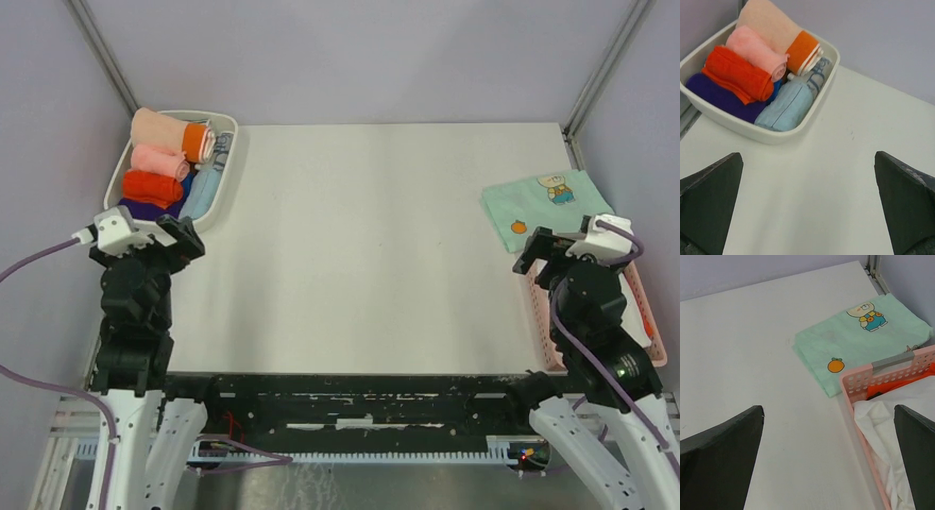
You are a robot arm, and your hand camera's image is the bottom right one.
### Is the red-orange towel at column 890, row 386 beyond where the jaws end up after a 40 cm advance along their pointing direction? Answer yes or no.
no

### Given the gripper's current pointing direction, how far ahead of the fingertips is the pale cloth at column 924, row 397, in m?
0.144 m from the fingertips.

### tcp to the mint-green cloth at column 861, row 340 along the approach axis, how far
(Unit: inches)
12.7 in forward.

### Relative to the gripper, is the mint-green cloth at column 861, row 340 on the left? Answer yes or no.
no

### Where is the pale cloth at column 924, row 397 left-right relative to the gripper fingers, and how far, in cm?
Approximately 16.1 cm right.

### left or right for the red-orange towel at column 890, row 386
Hmm, right.

